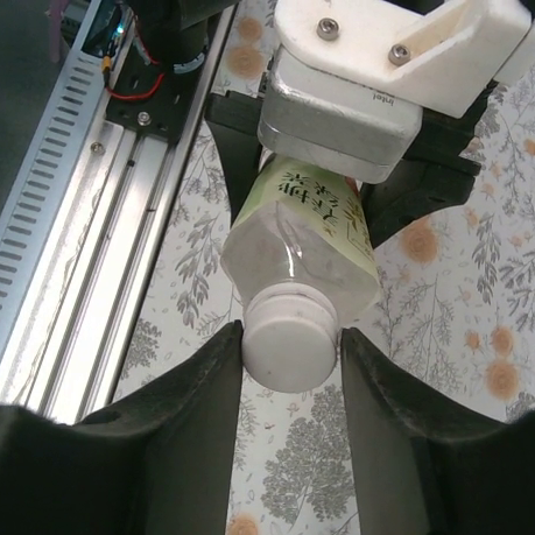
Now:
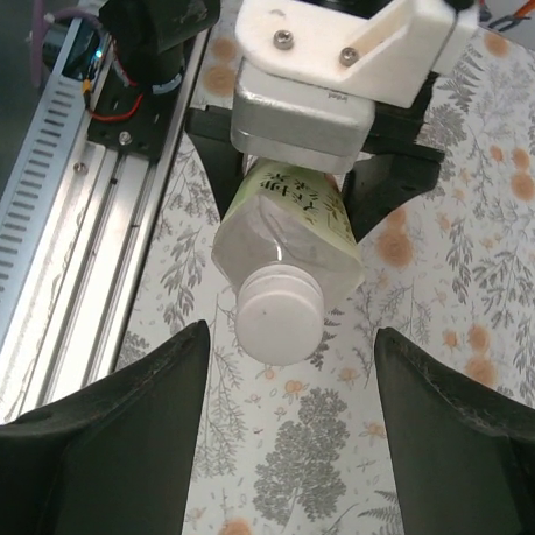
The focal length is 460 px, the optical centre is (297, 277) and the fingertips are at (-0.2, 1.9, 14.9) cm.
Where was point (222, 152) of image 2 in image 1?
[241, 144]
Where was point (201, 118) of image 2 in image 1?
[223, 105]
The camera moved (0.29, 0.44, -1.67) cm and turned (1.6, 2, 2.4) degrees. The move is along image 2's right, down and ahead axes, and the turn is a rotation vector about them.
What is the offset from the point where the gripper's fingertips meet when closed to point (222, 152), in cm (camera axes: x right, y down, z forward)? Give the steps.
Match in image 1: (241, 144)
Lens distortion: small
Corrected for the turn = (241, 144) rotated by (-1.6, -2, -2.4) degrees = (220, 160)
Shift in y = 160 − 152 = 8 px, too small to triangulate
Depth by eye ≈ 20.5 cm
Right of the camera = (x − centre x) × depth ÷ focal length = (222 − 297) × 20.5 ÷ 460 = -3.3 cm
Down from the camera = (y − centre y) × depth ÷ focal length = (152 − 277) × 20.5 ÷ 460 = -5.6 cm
Offset = (right, down, depth) − fingertips = (-3.3, -5.6, 20.5) − (-0.2, 1.9, 14.9) = (-3.1, -7.5, 5.6) cm
Between the fingers? no
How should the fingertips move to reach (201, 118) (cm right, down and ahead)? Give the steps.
Match in image 1: (223, 105)
Lens distortion: small
Corrected for the turn = (223, 105) rotated by (-1.6, -2, -2.4) degrees = (200, 122)
Shift in y = 122 − 118 = 4 px, too small to triangulate
Depth by eye ≈ 18.5 cm
Right of the camera = (x − centre x) × depth ÷ focal length = (201 − 297) × 18.5 ÷ 460 = -3.9 cm
Down from the camera = (y − centre y) × depth ÷ focal length = (118 − 277) × 18.5 ÷ 460 = -6.4 cm
Offset = (right, down, depth) − fingertips = (-3.9, -6.4, 18.5) − (-0.2, 1.9, 14.9) = (-3.7, -8.3, 3.6) cm
Between the fingers? no
